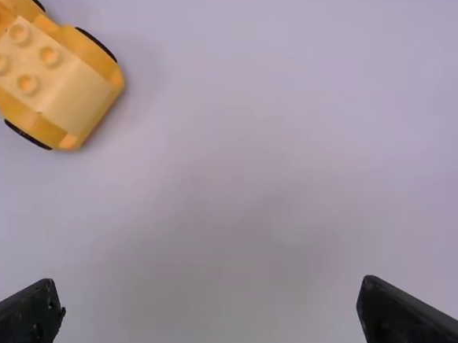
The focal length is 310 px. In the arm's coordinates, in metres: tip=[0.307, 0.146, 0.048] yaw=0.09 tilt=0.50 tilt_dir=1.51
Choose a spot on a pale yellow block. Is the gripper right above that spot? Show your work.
Pale yellow block: at (28, 64)
Going straight down, the gripper lands at: (197, 249)
Gap right in the picture ~ -0.077 m
Gap up in the picture ~ 0.090 m
Picture right, in the arm's axes = (cos(yaw), sin(yaw)) = (cos(0.09), sin(0.09)) = (0.996, 0.090)
Picture up, in the arm's axes = (-sin(yaw), cos(yaw)) = (-0.090, 0.996)
Move = gap right * picture right + gap up * picture up = -0.077 * (0.996, 0.090) + 0.090 * (-0.090, 0.996) = (-0.085, 0.083) m
Target = tip + move = (0.307, 0.146) + (-0.085, 0.083) = (0.222, 0.229) m
Length of the move = sqrt((-0.085)**2 + 0.083**2) = 0.119 m
Lined up (within 0.02 m)? 0.119 >= 0.02, so no
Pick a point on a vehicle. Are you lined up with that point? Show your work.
Vehicle: at (53, 80)
Going straight down, the gripper lands at: (197, 249)
Gap right in the picture ~ -0.067 m
Gap up in the picture ~ 0.083 m
Picture right, in the arm's axes = (cos(yaw), sin(yaw)) = (cos(0.09), sin(0.09)) = (0.996, 0.090)
Picture up, in the arm's axes = (-sin(yaw), cos(yaw)) = (-0.090, 0.996)
Move = gap right * picture right + gap up * picture up = -0.067 * (0.996, 0.090) + 0.083 * (-0.090, 0.996) = (-0.074, 0.077) m
Target = tip + move = (0.307, 0.146) + (-0.074, 0.077) = (0.233, 0.223) m
Length of the move = sqrt((-0.074)**2 + 0.077**2) = 0.107 m
Lined up (within 0.02 m)? 0.107 >= 0.02, so no
